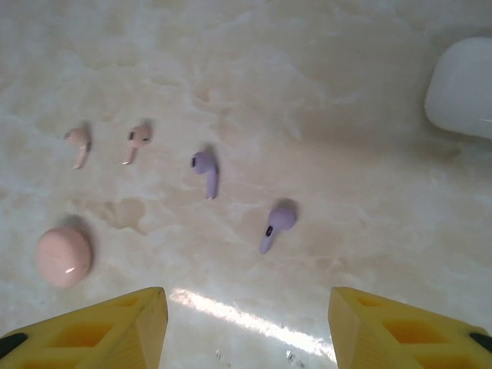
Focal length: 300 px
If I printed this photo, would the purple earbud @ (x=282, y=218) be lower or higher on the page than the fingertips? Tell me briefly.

The purple earbud @ (x=282, y=218) is higher in the photo.

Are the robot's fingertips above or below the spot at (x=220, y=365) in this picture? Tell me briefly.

The robot's fingertips appear above the spot at (x=220, y=365) in the picture.

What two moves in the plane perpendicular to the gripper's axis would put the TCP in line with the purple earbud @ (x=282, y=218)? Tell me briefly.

The gripper should go 2.2cm right and 2.4cm down.

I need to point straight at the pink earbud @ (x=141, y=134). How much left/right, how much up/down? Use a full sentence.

Move 7.6cm left and 1.2cm up to align with the pink earbud @ (x=141, y=134).

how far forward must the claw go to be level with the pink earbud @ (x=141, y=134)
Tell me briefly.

14.5cm more.

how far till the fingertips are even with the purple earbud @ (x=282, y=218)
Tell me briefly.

Approx. 8.8cm.

